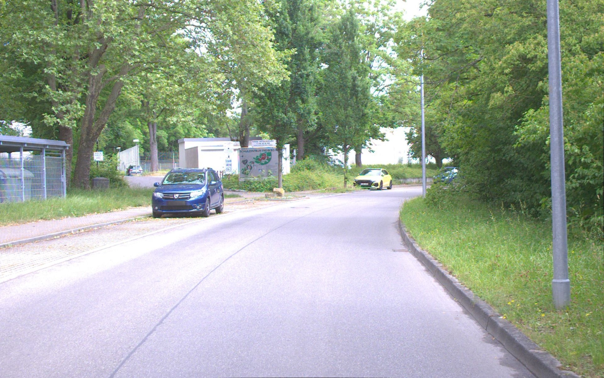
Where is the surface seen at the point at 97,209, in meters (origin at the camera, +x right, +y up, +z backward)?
(-6.41, -0.78, -34.24)

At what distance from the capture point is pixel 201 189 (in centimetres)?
3253

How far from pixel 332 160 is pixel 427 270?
62251 millimetres

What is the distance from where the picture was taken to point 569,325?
9.57 m

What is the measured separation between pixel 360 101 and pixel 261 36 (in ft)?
77.0

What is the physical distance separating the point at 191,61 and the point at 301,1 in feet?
35.9

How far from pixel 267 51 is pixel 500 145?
14892 mm

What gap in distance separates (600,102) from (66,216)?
744 inches

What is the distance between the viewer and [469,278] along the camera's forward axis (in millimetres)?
13732

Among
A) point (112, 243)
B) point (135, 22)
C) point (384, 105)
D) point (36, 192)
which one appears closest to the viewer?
point (112, 243)

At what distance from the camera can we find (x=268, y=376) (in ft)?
26.8

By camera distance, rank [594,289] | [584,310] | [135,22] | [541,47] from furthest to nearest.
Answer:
[135,22], [541,47], [594,289], [584,310]

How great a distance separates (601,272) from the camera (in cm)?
1290

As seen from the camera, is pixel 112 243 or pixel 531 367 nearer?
pixel 531 367

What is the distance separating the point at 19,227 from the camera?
26308 millimetres

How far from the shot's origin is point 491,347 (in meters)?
9.66

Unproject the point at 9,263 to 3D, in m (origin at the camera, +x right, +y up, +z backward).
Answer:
(-4.69, -1.26, -17.42)

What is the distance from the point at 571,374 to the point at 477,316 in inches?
153

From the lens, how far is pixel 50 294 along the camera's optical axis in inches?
524

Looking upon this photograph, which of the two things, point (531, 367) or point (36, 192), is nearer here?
point (531, 367)

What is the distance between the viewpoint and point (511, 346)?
9273 mm

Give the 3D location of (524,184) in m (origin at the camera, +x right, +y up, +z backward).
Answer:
(5.57, 0.02, -26.78)

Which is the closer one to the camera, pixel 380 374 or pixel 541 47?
pixel 380 374
